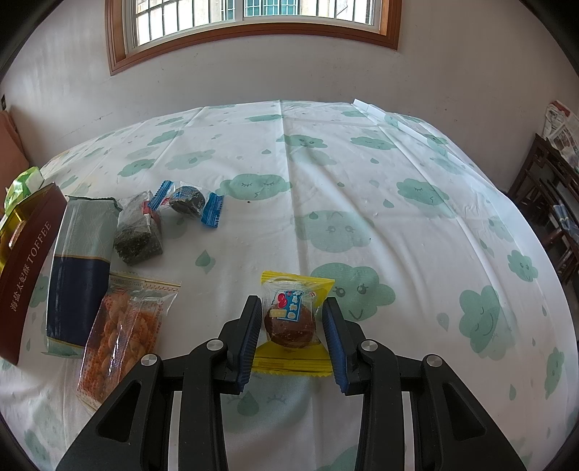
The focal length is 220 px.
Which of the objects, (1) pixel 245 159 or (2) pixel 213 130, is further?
(2) pixel 213 130

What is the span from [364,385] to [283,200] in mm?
161

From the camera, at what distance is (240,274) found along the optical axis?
0.144 m

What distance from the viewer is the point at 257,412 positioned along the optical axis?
8.9 cm

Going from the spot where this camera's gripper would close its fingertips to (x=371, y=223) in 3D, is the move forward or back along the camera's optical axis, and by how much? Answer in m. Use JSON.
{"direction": "forward", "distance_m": 0.049}

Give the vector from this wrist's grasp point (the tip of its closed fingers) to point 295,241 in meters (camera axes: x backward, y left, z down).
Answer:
(-0.034, -0.003, -0.039)

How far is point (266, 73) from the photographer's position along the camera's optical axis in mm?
828

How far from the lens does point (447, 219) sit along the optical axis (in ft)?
0.612

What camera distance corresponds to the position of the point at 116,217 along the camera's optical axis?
0.126 meters

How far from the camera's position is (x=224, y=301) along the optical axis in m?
0.131

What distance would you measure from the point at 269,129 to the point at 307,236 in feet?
0.732

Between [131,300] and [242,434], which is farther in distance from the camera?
[131,300]

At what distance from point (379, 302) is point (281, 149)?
21.2 cm

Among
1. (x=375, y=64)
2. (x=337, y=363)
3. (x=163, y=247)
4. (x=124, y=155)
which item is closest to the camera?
(x=337, y=363)

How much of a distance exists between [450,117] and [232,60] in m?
1.235

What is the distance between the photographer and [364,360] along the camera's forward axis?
0.068 meters

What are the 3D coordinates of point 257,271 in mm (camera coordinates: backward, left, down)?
(-146, 22, 17)

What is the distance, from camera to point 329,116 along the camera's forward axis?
358mm

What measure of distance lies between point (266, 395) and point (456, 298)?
147 mm

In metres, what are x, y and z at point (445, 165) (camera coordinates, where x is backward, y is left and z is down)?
(-0.267, -0.240, -0.123)

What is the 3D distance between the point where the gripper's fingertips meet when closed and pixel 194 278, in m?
0.069

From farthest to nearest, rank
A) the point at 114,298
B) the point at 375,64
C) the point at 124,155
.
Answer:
1. the point at 375,64
2. the point at 124,155
3. the point at 114,298

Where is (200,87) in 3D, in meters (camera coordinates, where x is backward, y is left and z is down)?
(-0.851, 0.454, -0.795)

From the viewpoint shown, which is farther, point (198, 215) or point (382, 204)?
point (382, 204)

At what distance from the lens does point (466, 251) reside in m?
0.159

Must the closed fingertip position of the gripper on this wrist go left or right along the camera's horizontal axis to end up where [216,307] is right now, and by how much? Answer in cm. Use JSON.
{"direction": "left", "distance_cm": 4.6}

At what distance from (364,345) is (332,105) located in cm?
49.3
